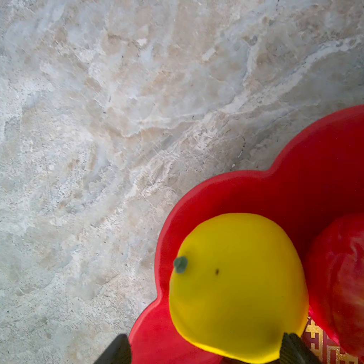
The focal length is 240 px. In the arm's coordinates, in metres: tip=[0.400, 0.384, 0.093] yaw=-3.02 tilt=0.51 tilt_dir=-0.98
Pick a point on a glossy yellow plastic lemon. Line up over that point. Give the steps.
Glossy yellow plastic lemon: pixel (238, 288)
Going straight down, the gripper lands at: (202, 347)
Error right in the image ≈ 0.014 m
Error up in the image ≈ 0.022 m
Image right, in the arm's axes = (cos(yaw), sin(yaw)) = (cos(-3.02), sin(-3.02)) = (-0.993, -0.121)
Image up, in the arm's axes = (-sin(yaw), cos(yaw)) = (0.121, -0.993)
Move = error right * image right + error up * image up = 0.014 * (-0.993, -0.121) + 0.022 * (0.121, -0.993) = (-0.011, -0.024) m
Goal = tip + move = (0.400, 0.384) + (-0.011, -0.024) = (0.389, 0.360) m
Distance to move = sqrt((-0.011)^2 + (-0.024)^2) = 0.026 m
Lined up before the move (within 0.02 m)? 0.026 >= 0.02, so no
